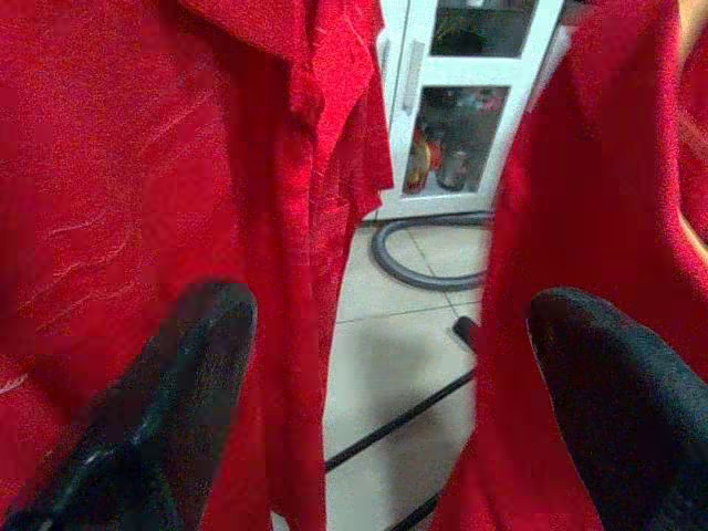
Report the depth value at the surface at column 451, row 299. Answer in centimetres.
103
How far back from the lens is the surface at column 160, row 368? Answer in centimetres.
7
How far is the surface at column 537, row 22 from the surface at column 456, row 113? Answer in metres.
0.24
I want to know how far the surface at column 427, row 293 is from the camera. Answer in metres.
1.04
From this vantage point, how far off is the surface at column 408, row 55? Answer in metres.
0.88
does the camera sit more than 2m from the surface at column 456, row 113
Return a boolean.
False
